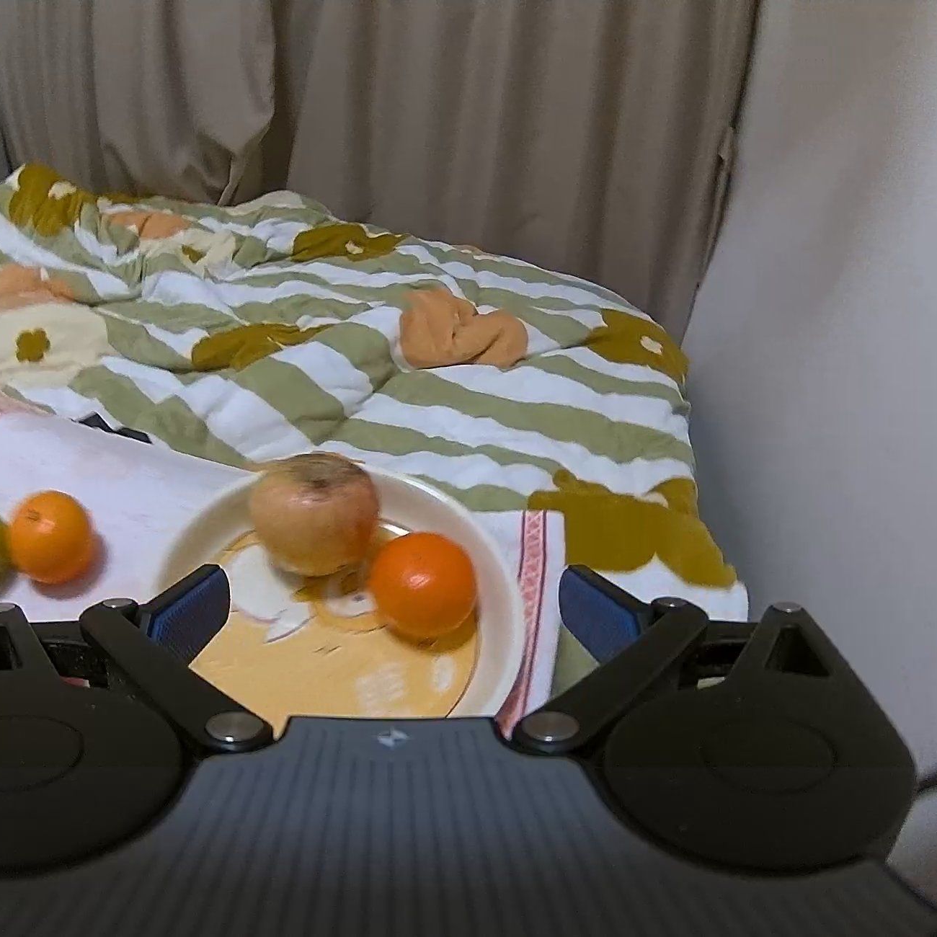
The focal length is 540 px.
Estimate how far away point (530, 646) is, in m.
0.283
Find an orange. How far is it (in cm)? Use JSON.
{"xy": [420, 580], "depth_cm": 26.7}
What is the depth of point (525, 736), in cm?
5.6
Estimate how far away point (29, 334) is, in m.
0.744
